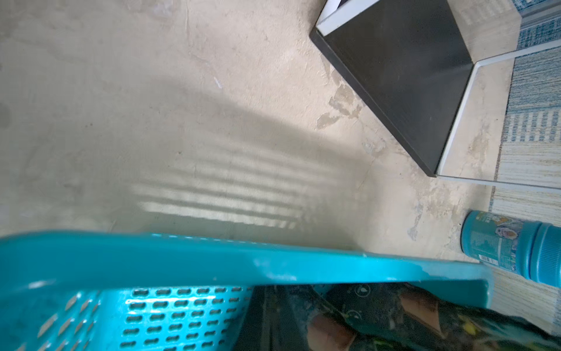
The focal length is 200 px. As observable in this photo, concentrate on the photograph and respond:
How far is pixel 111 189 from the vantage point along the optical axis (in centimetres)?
13.1

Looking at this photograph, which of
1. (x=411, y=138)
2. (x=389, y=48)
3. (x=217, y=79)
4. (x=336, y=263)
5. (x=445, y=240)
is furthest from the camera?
(x=445, y=240)

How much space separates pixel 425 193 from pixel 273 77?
31.4cm

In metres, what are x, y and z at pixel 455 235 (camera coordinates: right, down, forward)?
(0.372, 0.122, 0.396)

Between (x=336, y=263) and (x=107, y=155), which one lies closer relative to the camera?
(x=336, y=263)

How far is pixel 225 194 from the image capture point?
16.7 cm

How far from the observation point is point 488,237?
1.210 feet

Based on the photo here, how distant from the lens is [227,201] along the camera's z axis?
0.168 metres

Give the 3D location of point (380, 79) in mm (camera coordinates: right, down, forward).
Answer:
(132, -102, 235)

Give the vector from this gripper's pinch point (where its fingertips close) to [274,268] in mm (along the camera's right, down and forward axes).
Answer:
(1, -11, -12)

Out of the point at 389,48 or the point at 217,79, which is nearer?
the point at 217,79

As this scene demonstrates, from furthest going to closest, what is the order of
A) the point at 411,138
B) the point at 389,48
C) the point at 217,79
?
the point at 411,138 > the point at 389,48 > the point at 217,79

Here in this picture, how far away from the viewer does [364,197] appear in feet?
0.827

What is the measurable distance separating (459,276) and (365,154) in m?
0.137

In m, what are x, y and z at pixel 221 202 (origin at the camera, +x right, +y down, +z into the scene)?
(-0.042, 0.025, 0.166)

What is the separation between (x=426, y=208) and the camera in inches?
12.97

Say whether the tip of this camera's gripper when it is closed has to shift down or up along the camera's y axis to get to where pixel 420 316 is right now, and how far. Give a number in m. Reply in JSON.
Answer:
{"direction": "down", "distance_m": 0.068}

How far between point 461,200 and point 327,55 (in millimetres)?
409

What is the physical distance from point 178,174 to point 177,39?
0.303 feet

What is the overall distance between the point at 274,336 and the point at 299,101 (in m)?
0.177

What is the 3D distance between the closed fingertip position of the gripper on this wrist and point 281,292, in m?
0.019

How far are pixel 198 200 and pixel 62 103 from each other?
0.098 meters

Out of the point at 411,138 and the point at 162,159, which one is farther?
the point at 411,138

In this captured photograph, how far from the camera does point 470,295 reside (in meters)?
0.190

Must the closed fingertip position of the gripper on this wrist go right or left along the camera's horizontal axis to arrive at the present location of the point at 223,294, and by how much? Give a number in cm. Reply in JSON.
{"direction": "left", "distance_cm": 4.0}

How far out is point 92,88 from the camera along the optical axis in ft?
0.404

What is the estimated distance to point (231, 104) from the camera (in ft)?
0.539
